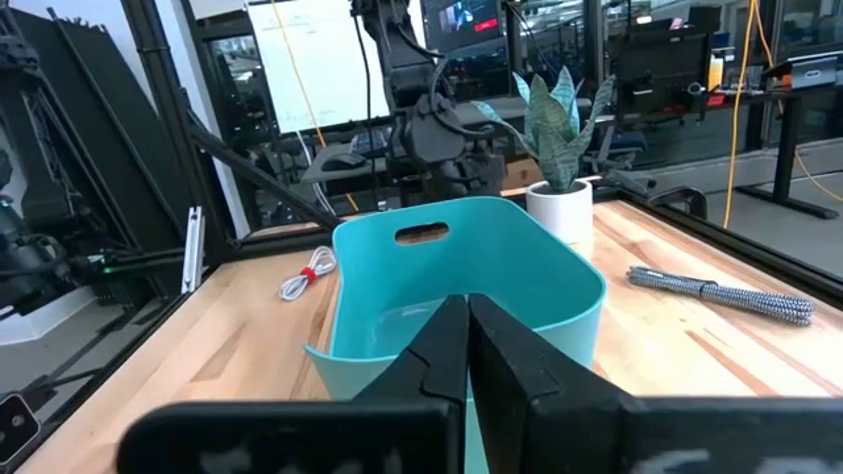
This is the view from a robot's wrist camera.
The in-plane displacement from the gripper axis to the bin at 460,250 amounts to 2 centimeters right and 12 centimeters down.
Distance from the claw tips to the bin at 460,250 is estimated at 36 centimeters.
